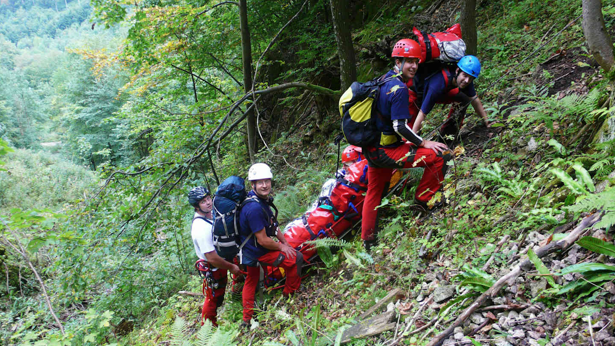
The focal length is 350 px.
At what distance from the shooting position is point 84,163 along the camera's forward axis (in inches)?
1463

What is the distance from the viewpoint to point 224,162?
13.2m

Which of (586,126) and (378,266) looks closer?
(586,126)

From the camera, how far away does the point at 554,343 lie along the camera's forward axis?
79.4 inches

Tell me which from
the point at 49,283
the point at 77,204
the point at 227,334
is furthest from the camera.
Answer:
the point at 49,283

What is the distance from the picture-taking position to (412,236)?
14.0ft

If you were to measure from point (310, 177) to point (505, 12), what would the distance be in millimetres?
5523

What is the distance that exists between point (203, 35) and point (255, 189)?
22.2 ft

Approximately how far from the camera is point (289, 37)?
34.2ft

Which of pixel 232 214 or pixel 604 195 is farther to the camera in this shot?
pixel 232 214

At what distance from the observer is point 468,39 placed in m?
5.70

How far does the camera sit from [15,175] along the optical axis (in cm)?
2352

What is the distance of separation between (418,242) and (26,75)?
82037 mm

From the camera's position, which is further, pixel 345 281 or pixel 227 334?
pixel 345 281

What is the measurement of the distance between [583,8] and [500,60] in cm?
289

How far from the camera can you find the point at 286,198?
25.2 ft

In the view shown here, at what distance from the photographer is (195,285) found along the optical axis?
293 inches

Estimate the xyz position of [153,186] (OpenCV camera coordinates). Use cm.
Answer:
(-299, 26, 668)

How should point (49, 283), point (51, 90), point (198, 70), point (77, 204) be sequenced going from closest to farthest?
point (77, 204) < point (49, 283) < point (198, 70) < point (51, 90)

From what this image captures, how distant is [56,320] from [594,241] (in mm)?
4034

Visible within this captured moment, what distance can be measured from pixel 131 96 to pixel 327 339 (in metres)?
31.8

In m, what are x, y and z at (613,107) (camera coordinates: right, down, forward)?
(2.40, -0.52, 2.77)

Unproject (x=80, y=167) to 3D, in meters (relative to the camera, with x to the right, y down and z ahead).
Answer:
(-21.04, -0.54, 31.80)
